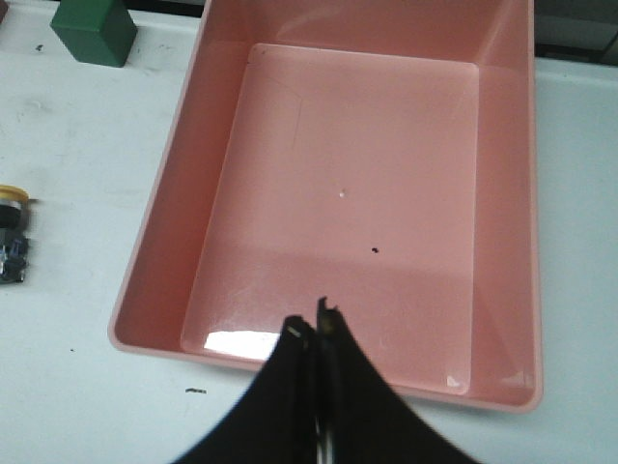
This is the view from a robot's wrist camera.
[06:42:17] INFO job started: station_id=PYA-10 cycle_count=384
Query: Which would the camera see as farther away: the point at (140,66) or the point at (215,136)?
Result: the point at (140,66)
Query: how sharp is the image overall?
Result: a bit soft and grainy
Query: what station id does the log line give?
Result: the station id is PYA-10.
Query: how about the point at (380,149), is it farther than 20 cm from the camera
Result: yes
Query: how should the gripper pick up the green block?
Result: close the fingers on two opposite flat sides and lift it straight up.
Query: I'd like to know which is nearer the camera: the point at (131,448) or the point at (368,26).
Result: the point at (131,448)
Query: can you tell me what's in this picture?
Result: a dark gripper is pointing toward an empty pink bin on a white surface, with a green block and a small dark object with a yellowish top off to the left.
